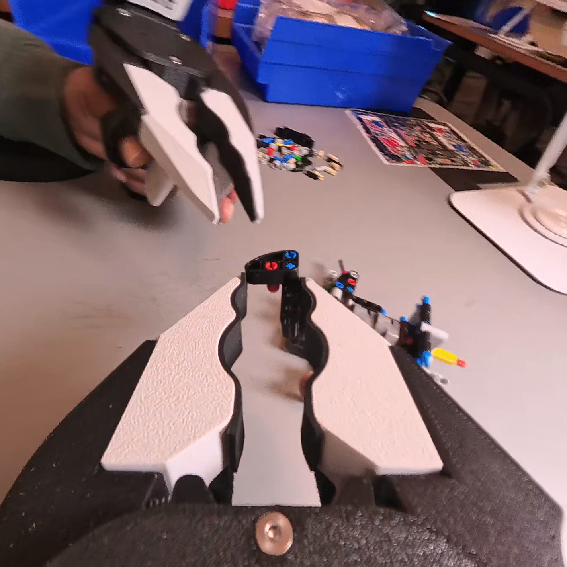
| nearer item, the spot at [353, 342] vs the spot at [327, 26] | the spot at [353, 342] |
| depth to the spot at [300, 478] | 16.0 centimetres |
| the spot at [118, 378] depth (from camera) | 7.9 centimetres |
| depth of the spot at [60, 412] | 16.1 centimetres |
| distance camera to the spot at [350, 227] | 32.6 centimetres |
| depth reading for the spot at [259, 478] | 15.6 centimetres |
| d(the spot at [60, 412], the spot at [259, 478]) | 11.0 centimetres |
